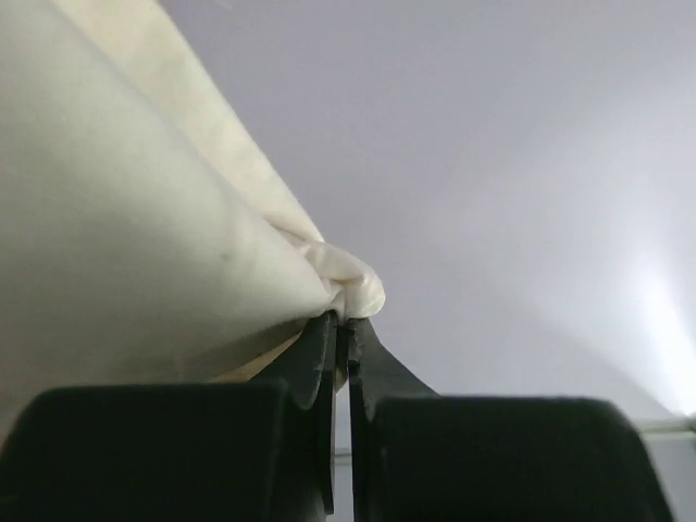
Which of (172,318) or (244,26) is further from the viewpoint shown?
(244,26)

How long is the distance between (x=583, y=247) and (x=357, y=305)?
10.74 inches

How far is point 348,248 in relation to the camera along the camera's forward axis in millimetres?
333

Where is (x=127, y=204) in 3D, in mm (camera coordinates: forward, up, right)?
(127, 18, -67)

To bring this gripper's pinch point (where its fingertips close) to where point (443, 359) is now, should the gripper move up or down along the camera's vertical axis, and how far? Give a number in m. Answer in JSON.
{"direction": "down", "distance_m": 0.096}

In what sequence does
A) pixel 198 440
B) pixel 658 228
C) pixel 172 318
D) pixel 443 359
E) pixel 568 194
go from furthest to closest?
pixel 443 359
pixel 658 228
pixel 568 194
pixel 172 318
pixel 198 440

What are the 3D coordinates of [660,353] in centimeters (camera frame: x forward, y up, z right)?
(52.4, -11.1, 38.9)

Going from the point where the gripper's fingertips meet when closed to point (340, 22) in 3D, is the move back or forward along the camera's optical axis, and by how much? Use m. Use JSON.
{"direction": "forward", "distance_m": 0.045}

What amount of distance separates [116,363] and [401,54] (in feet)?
0.607

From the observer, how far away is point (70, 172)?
0.120m

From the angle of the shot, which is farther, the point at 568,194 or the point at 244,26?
the point at 568,194

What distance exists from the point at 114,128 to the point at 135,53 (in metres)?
0.042

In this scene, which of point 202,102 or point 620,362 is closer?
point 202,102

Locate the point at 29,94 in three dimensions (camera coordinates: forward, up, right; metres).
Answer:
(0.113, 0.046, -0.086)

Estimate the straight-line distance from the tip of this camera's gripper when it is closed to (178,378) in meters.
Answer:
0.064

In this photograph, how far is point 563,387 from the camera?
2.038 ft

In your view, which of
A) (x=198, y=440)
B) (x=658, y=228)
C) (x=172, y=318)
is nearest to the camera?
(x=198, y=440)

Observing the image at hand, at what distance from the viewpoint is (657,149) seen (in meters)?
0.259

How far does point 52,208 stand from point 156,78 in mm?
62

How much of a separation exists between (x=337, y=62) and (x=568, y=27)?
111mm

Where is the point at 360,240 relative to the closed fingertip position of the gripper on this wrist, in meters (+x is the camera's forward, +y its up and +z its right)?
(0.177, 0.038, 0.010)

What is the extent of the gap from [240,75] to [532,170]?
0.608 feet

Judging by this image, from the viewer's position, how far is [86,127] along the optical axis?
12.1 cm

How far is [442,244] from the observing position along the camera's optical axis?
1.091 feet

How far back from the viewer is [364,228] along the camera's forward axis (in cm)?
31.5

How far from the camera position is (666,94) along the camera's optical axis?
0.228 metres

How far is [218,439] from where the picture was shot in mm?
32
